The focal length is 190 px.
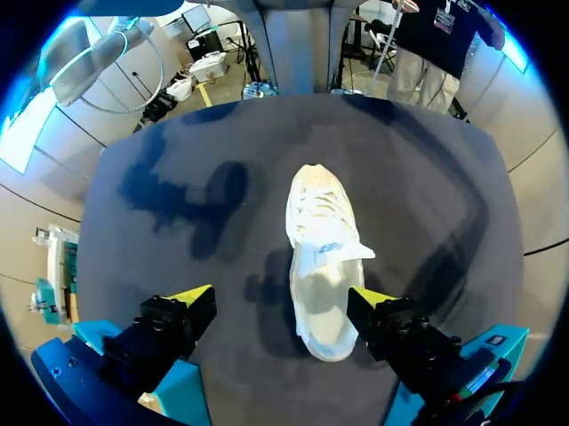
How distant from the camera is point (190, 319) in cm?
6.9

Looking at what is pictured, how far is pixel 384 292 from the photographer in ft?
0.888

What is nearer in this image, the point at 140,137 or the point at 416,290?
the point at 416,290

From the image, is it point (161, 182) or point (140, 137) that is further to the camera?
point (140, 137)

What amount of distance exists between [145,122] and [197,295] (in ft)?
8.385

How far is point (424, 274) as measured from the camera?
0.265 meters

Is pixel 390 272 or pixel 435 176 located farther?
pixel 435 176

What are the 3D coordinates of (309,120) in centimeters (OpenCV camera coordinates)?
(6.1, -22.0, 38.2)

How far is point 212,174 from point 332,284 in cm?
31.6

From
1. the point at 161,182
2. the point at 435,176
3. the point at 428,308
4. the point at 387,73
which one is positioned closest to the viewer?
the point at 428,308

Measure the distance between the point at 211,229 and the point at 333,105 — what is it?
40.0 cm

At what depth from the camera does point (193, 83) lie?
5.530ft

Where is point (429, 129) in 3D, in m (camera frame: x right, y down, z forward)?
(0.395, -0.238, 0.346)

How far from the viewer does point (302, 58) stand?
50.6cm

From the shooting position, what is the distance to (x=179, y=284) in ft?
1.041

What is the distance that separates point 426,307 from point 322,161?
1.163 feet

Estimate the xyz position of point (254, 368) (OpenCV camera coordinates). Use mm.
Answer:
(-51, 276, 259)

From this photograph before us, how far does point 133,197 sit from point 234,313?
1.331ft

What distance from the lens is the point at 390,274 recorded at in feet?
0.911

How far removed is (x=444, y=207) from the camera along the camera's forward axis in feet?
0.959

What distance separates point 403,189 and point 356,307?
1.042 ft

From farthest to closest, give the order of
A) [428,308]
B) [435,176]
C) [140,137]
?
1. [140,137]
2. [435,176]
3. [428,308]

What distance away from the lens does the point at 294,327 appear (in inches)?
10.81
